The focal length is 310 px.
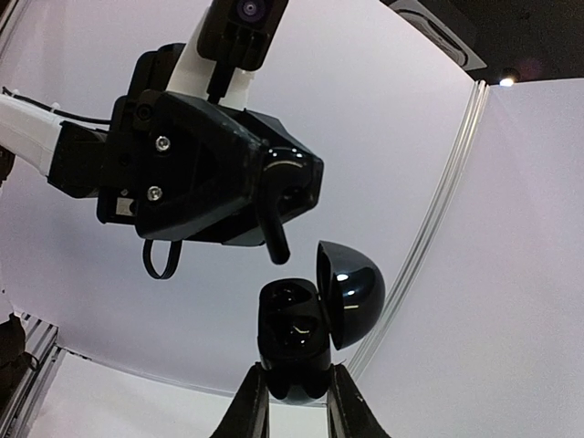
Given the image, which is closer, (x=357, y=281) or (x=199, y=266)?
(x=357, y=281)

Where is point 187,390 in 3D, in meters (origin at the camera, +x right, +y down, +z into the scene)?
(-0.222, 0.360, 0.559)

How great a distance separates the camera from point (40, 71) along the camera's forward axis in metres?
0.398

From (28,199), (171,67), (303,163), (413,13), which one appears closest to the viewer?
(303,163)

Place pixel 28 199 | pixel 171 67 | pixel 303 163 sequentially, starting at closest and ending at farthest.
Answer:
pixel 303 163
pixel 171 67
pixel 28 199

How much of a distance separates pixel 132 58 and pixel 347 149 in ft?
1.465

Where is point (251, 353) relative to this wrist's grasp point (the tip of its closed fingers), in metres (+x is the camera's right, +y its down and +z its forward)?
(-0.097, 0.255, 0.566)

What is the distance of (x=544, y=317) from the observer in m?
0.391

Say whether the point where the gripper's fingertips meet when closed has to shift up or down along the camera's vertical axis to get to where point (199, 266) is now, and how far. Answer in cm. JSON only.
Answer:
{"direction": "down", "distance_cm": 4.1}

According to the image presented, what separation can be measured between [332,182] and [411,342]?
1.334 ft

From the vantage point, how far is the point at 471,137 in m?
0.670

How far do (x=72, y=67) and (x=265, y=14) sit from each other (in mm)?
508

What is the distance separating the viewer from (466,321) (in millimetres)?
537

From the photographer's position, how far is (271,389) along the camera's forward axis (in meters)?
0.085

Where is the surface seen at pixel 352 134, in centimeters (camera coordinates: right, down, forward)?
(12.0, -16.8, 60.6)

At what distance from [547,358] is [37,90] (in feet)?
3.299

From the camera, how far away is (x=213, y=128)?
0.091 m

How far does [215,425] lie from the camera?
0.494 metres

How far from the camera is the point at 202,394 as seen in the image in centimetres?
56.7

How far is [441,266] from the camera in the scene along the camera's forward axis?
0.651 metres

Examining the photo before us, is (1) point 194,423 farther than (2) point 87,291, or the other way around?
(2) point 87,291

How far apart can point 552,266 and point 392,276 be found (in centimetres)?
38.3

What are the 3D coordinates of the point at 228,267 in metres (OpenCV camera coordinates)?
(-0.127, 0.097, 0.596)

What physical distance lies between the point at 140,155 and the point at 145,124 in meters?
0.016

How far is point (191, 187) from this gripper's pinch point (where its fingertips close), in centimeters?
8.1

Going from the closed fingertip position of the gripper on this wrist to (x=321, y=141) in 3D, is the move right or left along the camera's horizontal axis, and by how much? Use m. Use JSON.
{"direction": "right", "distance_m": 0.054}

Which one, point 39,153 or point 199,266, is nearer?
point 39,153
